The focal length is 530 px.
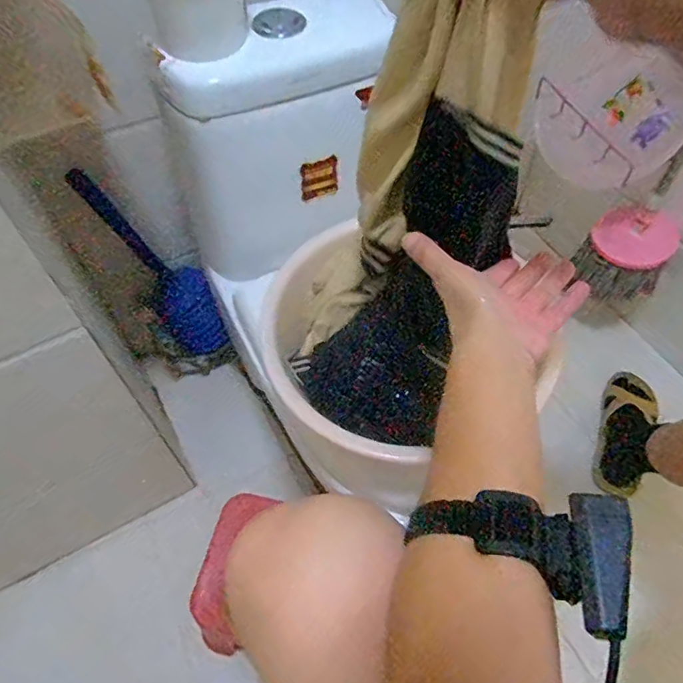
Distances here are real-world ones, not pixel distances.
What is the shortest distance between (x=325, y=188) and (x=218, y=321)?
1.378 ft

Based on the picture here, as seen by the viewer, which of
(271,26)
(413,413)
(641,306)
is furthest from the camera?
(641,306)

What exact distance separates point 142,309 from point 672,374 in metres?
1.214

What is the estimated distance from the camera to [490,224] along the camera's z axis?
486mm

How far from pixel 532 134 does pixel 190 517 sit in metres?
1.012

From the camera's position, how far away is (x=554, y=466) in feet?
3.546

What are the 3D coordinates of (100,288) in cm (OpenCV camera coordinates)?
(-46.1, -10.1, 101.2)

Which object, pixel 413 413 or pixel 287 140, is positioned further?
pixel 287 140

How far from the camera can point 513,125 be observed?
105.6 centimetres

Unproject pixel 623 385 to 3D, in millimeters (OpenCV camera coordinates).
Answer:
(628, 99, 1180)

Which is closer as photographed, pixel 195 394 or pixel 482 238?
pixel 482 238

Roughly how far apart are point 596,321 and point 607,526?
1196mm

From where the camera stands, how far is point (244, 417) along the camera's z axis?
138.1 centimetres

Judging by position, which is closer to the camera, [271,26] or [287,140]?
[271,26]

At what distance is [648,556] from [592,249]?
2.076ft

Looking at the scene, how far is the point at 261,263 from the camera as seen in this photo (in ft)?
3.298

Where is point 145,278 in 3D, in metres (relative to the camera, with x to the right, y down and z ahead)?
(-0.379, -0.122, 1.024)

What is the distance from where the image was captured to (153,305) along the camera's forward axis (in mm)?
1059

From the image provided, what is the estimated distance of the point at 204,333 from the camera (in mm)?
1111

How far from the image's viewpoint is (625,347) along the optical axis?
132.8cm

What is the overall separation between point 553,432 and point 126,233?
0.942 m

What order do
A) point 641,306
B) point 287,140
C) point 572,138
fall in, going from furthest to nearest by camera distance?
1. point 641,306
2. point 572,138
3. point 287,140

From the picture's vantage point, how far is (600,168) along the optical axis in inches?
41.03
